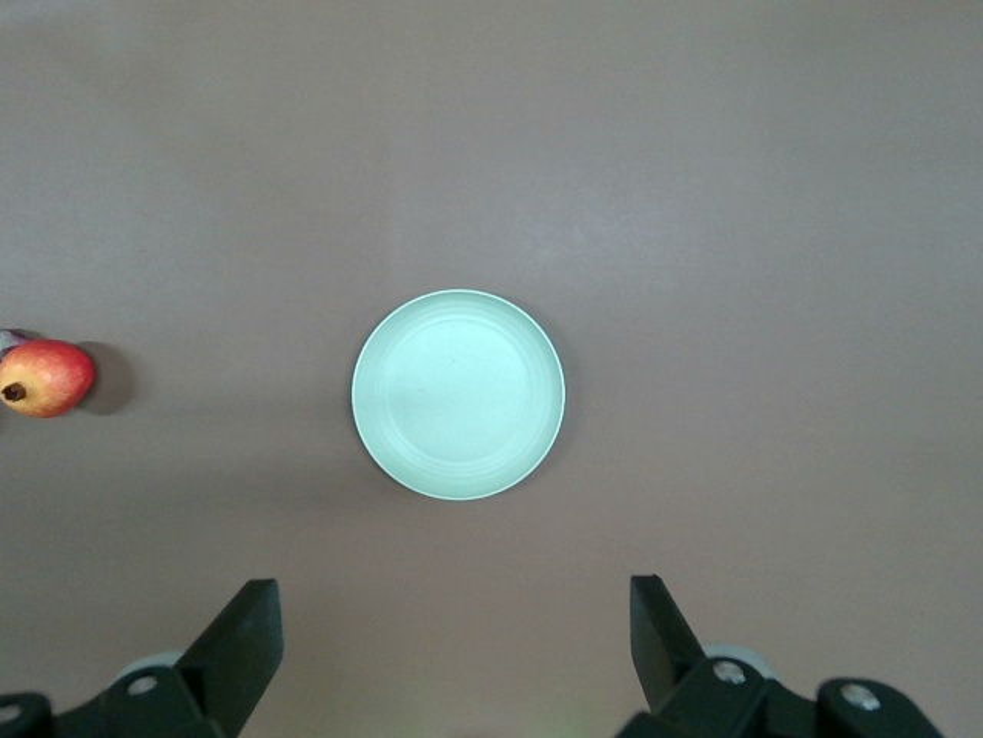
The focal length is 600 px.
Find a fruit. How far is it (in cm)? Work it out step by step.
Position in the image: (46, 375)
Endpoints: (47, 340), (47, 417)
Apparent span = 417 - 340 = 77 px
Physical span ≈ 7.8 cm
Depth = focal length × physical span / apparent span = 600 × 7.8 / 77 = 60.8 cm
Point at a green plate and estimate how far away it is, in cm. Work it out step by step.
Position in the image: (458, 391)
Endpoints: (352, 394), (564, 394)
Apparent span = 564 - 352 = 212 px
Physical span ≈ 22.5 cm
Depth = focal length × physical span / apparent span = 600 × 22.5 / 212 = 63.7 cm
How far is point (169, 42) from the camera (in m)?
0.603
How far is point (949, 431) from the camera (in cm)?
67.3
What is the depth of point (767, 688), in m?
0.100
